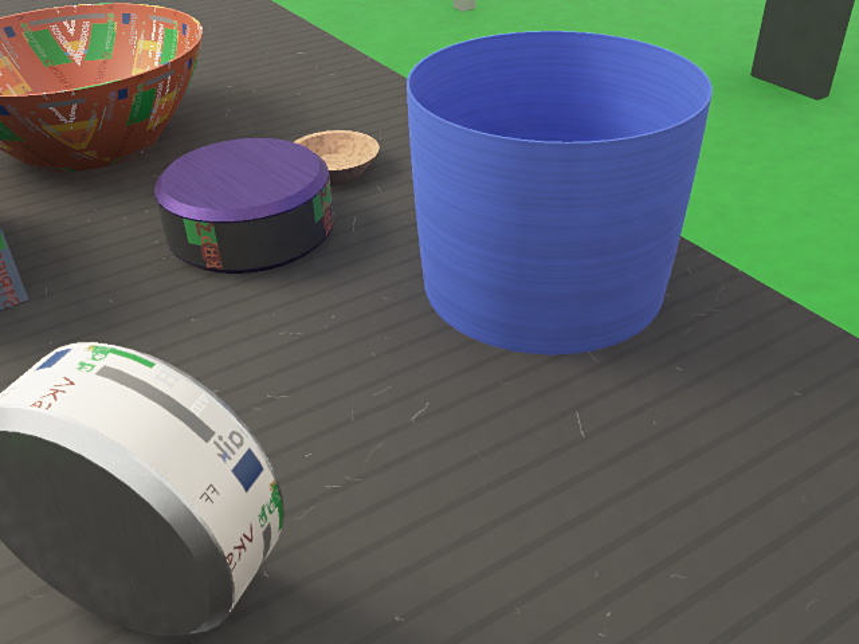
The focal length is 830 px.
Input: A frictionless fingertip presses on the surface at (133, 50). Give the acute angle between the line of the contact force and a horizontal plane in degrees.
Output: Around 32 degrees.
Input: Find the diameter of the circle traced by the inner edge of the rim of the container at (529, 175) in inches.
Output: Around 4.6 inches.
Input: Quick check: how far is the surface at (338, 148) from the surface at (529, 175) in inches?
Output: Around 8.9 inches.
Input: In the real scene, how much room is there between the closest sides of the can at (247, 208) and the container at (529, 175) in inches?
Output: Around 2.1 inches.
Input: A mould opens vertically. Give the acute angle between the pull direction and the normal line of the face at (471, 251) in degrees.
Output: Around 87 degrees.
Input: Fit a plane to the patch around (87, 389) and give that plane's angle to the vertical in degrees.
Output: Around 87 degrees.
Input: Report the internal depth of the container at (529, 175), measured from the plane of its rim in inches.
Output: Around 3.7 inches.
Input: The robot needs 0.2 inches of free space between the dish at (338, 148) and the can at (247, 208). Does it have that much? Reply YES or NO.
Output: YES.
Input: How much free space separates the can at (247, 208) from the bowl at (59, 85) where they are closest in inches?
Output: Around 2.1 inches.
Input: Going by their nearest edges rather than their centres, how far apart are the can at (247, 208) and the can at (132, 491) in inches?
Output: Around 5.6 inches.
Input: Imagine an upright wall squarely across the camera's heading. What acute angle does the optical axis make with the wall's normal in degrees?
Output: Around 37 degrees.
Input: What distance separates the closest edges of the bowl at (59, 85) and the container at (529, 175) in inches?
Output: Around 6.9 inches.
